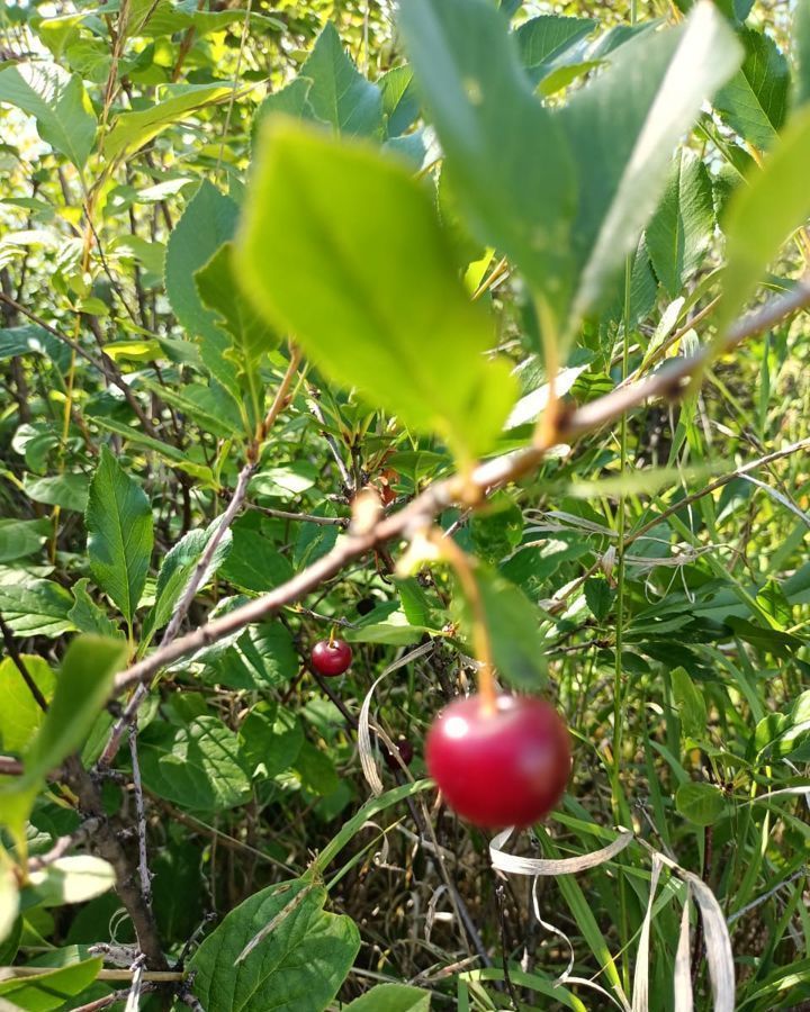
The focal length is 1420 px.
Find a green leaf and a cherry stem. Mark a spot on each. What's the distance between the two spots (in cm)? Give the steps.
Green leaf: pixel (369, 283), depth ≈ 13.8 cm
Cherry stem: pixel (477, 615), depth ≈ 15.4 cm
Difference in the image plane ≈ 3.5 cm
Depth difference = 15.4 - 13.8 = 1.6 cm
Straight-line distance = √(difference in the image plane² + depth difference²) = √(3.5² + 1.6²) = 3.8 cm
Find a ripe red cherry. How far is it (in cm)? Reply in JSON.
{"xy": [500, 759], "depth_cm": 16.1}
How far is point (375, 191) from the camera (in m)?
0.131
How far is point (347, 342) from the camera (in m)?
0.145
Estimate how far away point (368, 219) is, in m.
0.133
